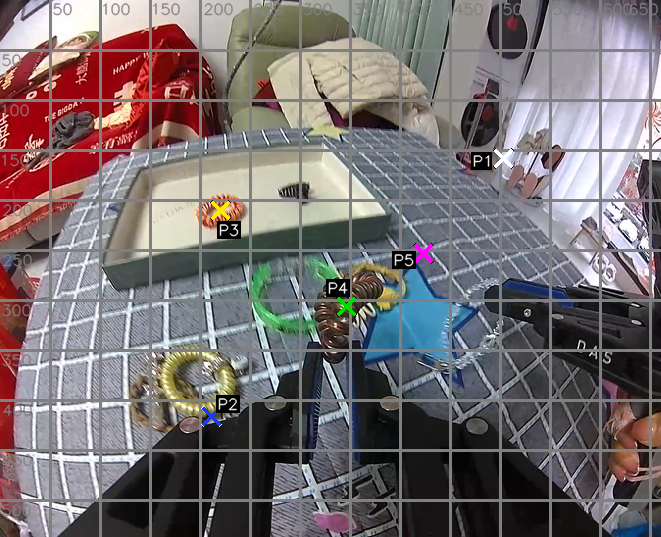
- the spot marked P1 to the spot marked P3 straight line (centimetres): 269
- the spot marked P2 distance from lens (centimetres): 15
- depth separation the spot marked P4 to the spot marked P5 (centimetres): 16
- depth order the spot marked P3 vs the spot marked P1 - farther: spot marked P1
